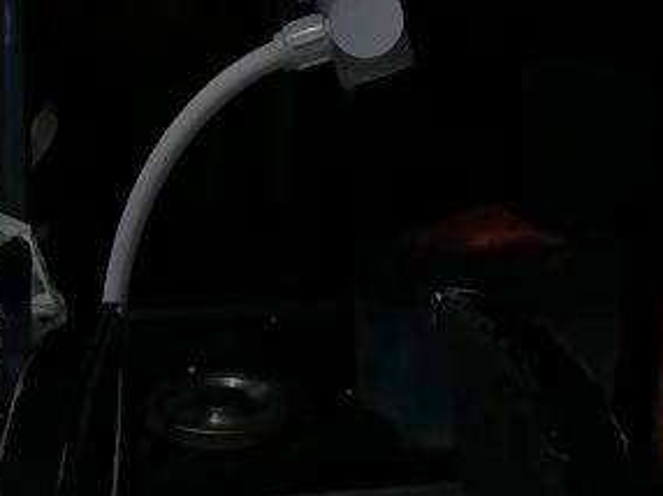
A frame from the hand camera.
Of the spot at pixel <399, 327> and the spot at pixel <487, 434>, the one farther from the camera is the spot at pixel <399, 327>.
Depth-wise, of the spot at pixel <73, 436> and the spot at pixel <346, 68>, the nearer is the spot at pixel <73, 436>.
Measured point to point, the spot at pixel <73, 436> and the spot at pixel <399, 327> are 46 centimetres apart.
The camera depth at the spot at pixel <140, 443> is 51 centimetres.
Looking at the spot at pixel <485, 221> and the spot at pixel <311, 59>, the camera sits closer to the spot at pixel <311, 59>.
The distance from the spot at pixel <346, 68> to the spot at pixel <140, 443> is 25 centimetres.
